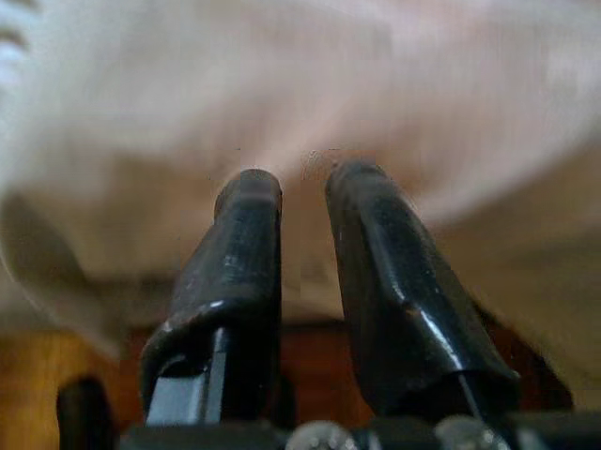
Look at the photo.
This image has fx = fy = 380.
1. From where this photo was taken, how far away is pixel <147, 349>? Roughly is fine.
around 7 cm
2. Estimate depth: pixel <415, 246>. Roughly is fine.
around 6 cm
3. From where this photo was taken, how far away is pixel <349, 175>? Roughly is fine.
around 9 cm
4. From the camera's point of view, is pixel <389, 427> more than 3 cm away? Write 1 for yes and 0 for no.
1
